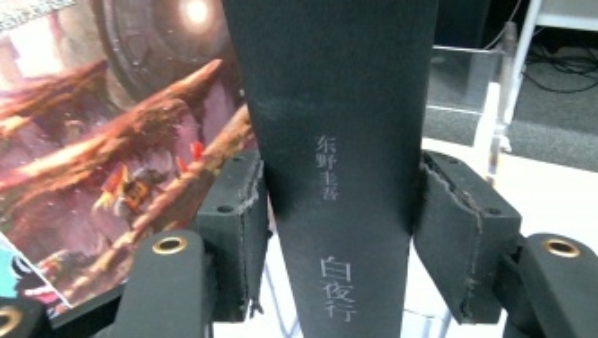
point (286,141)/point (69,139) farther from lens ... point (69,139)
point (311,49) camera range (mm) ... 70
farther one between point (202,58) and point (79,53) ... point (202,58)
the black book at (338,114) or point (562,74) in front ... black book at (338,114)
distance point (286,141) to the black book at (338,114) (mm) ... 13
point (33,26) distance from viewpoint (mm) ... 147
